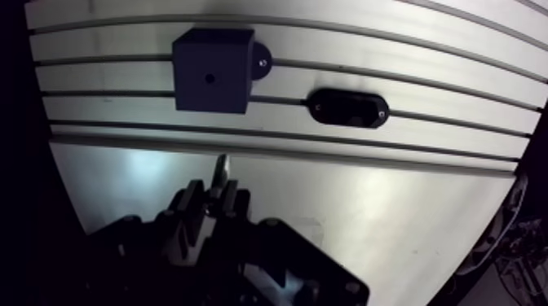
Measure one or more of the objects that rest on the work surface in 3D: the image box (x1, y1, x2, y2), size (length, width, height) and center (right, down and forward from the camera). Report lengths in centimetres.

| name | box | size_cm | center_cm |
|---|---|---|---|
| dark blue box | [172, 28, 254, 114] | [7.8, 7.7, 7.1] | [-5.9, -9.5, 32.5] |
| black oval plastic part | [304, 89, 390, 129] | [10.6, 3.7, 3.5] | [9.2, -5.2, 36.8] |

